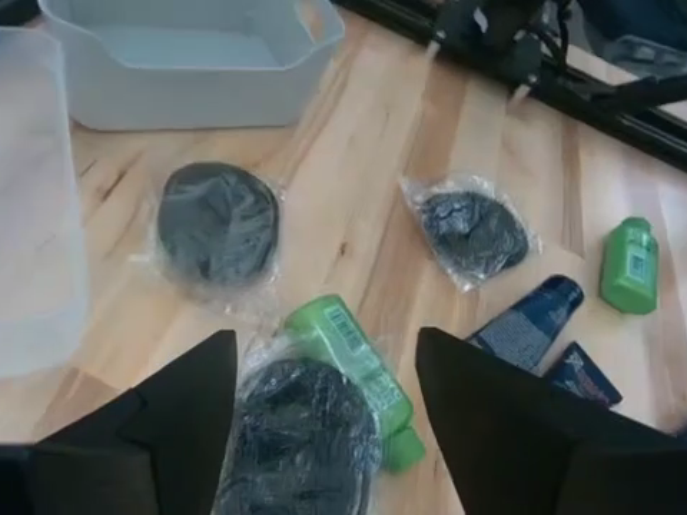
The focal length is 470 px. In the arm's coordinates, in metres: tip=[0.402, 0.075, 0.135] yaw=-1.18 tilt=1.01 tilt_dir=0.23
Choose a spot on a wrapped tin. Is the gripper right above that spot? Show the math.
Wrapped tin: at (295, 428)
Where the gripper would land: (244, 468)
Gap right in the image: about 0.022 m
Gap up in the image: about 0.018 m
Image right, in the arm's axes = (cos(yaw), sin(yaw)) = (cos(-1.18), sin(-1.18)) = (0.381, -0.925)
Image up, in the arm's axes = (-sin(yaw), cos(yaw)) = (0.925, 0.381)
Move = gap right * image right + gap up * image up = 0.022 * (0.381, -0.925) + 0.018 * (0.925, 0.381) = (0.025, -0.013) m
Target = tip + move = (0.402, 0.075) + (0.025, -0.013) = (0.427, 0.062) m
Distance to move = sqrt(0.025^2 + (-0.013)^2) = 0.028 m
Lined up (within 0.02 m)? 0.028 >= 0.02, so no
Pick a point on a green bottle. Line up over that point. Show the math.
Green bottle: at (348, 356)
Where the gripper would land: (244, 468)
Gap right in the image: about 0.050 m
Gap up in the image: about 0.055 m
Image right, in the arm's axes = (cos(yaw), sin(yaw)) = (cos(-1.18), sin(-1.18)) = (0.381, -0.925)
Image up, in the arm's axes = (-sin(yaw), cos(yaw)) = (0.925, 0.381)
Move = gap right * image right + gap up * image up = 0.050 * (0.381, -0.925) + 0.055 * (0.925, 0.381) = (0.070, -0.025) m
Target = tip + move = (0.402, 0.075) + (0.070, -0.025) = (0.472, 0.050) m
Distance to move = sqrt(0.070^2 + (-0.025)^2) = 0.074 m
Lined up before the move (within 0.02 m)? 0.074 >= 0.02, so no
